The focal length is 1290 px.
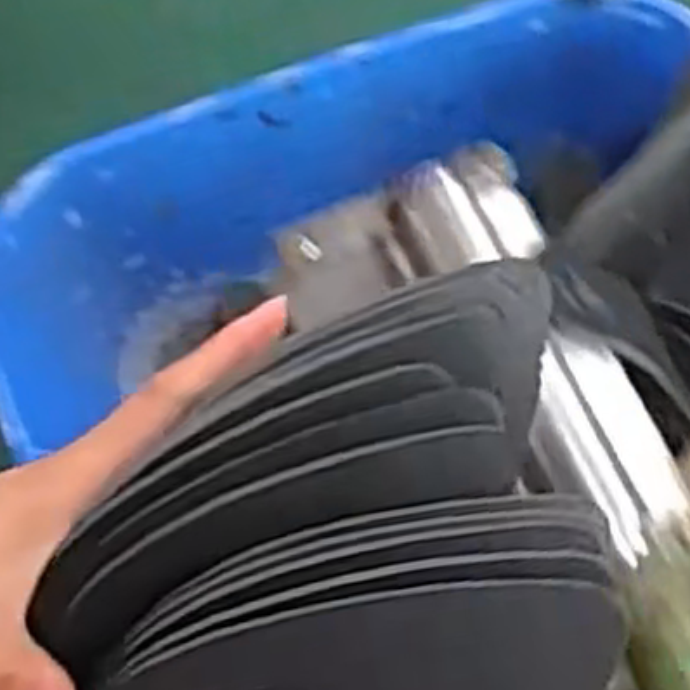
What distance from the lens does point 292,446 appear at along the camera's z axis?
12.15 inches

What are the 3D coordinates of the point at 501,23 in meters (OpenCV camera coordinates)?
(0.117, -0.239, 0.976)

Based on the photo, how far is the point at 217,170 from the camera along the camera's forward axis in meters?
0.99

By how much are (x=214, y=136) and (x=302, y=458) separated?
69.3 centimetres

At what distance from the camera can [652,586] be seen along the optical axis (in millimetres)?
469

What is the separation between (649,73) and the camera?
1000 mm

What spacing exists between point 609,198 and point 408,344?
630 millimetres

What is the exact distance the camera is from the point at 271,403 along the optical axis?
0.32m

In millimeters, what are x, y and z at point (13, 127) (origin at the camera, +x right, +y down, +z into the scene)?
(-411, -269, 1663)

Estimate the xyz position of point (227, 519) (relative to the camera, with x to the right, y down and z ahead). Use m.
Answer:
(-0.028, 0.042, 0.308)

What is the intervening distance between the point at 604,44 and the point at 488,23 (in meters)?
0.09

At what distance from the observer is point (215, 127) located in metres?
0.97

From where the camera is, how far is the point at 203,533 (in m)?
0.31

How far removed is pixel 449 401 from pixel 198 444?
63 mm

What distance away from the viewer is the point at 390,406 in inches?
12.15

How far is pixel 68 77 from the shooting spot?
173.4cm
